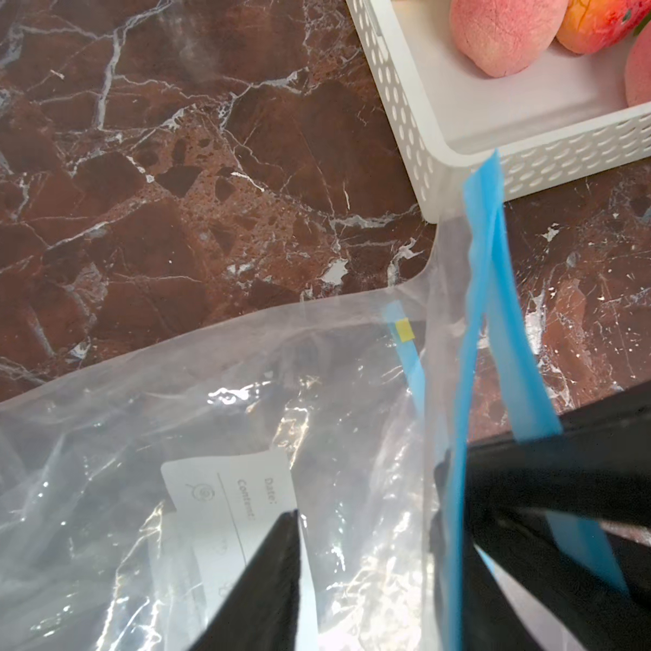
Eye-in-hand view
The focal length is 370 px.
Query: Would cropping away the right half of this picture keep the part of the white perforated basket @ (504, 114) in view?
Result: no
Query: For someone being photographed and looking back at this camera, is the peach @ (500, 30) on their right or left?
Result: left
